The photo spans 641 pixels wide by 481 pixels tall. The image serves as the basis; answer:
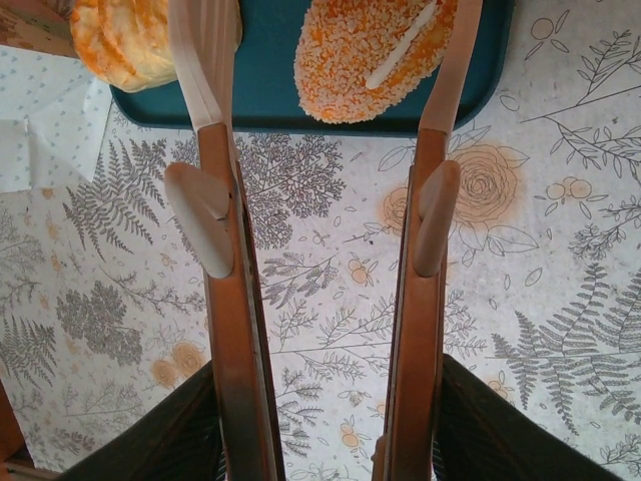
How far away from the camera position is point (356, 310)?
0.850ft

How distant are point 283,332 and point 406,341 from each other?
0.728 ft

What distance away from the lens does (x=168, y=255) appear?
0.32m

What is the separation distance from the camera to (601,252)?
190mm

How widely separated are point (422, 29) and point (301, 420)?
27.5 centimetres

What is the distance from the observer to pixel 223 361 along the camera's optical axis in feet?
0.25

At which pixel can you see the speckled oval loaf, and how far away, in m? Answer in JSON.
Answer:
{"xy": [361, 60], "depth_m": 0.169}

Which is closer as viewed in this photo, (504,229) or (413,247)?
(413,247)

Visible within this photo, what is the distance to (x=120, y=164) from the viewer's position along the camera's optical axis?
324mm

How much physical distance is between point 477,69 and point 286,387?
0.819 feet

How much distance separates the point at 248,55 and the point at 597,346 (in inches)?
10.14

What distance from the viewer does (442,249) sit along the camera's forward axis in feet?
0.26

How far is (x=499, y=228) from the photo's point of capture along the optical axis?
0.21m

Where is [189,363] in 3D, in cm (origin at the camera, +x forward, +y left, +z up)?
(34.7, 11.8, -10.6)

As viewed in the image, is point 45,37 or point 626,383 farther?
point 45,37

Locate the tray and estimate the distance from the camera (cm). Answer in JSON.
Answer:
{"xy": [271, 95], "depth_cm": 24.1}

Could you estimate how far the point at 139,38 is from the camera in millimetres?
220

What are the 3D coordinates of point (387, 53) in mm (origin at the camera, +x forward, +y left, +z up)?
(166, -28, 81)

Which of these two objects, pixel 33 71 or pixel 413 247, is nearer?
pixel 413 247
